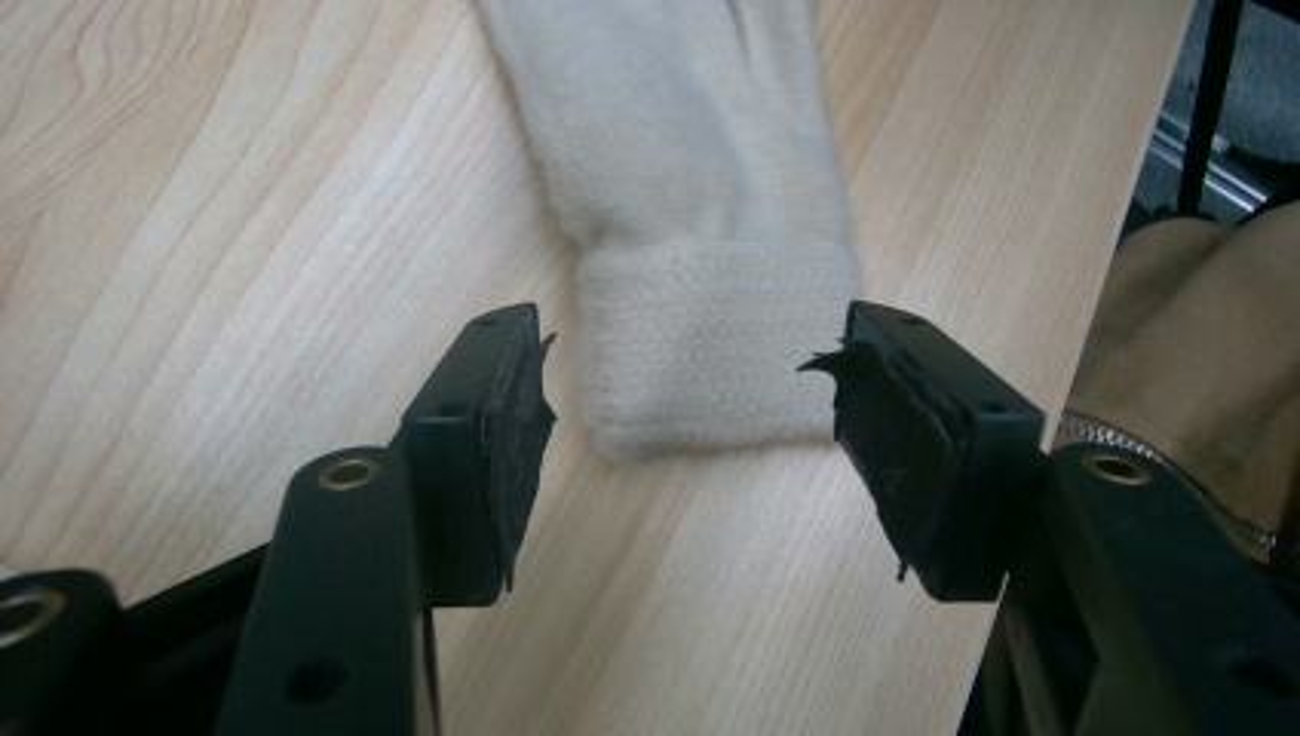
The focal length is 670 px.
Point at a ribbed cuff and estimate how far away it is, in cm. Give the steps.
Pixel: (709, 314)
Opposite edges: (716, 241), (729, 446)
Apparent size = √((729 - 716)² + (446 - 241)²) = 205 px
Real size ≈ 5.2 cm
Depth = focal length × real size / apparent size = 670 × 5.2 / 205 = 17.0 cm
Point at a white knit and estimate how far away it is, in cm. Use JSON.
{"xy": [746, 299], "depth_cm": 16.7}
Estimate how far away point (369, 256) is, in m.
0.173
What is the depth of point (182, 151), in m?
0.173
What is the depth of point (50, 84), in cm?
17.4
